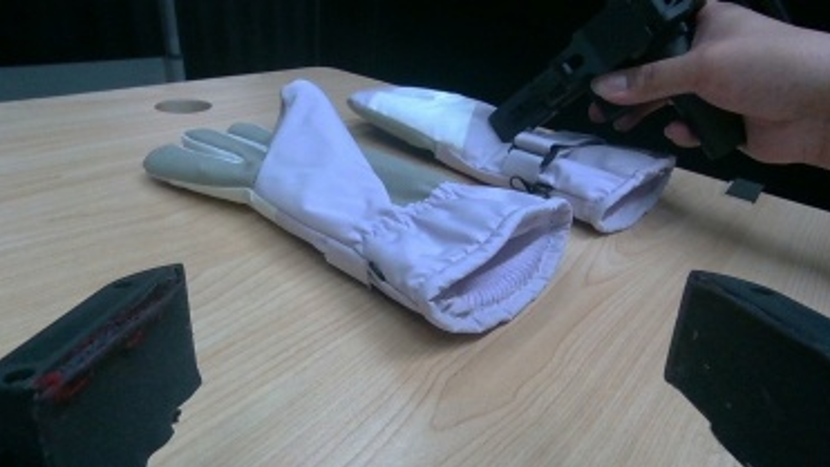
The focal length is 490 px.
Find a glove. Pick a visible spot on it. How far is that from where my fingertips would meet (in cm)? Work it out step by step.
Where the fingertips would meet: pixel (429, 296), depth ≈ 11.2 cm
Glove: pixel (609, 179), depth ≈ 29.0 cm
Forward = object depth - fingertip depth = 29.0 - 11.2 = 17.8 cm
Right of the fingertips ≈ 12.6 cm
Down from the fingertips ≈ -5.9 cm
Straight-line distance = √(forward² + right² + down²) = √(17.8² + 12.6² + (-5.9)²) = 22.6 cm
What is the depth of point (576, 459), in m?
0.15
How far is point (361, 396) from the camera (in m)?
0.17
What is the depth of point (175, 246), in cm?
24.2
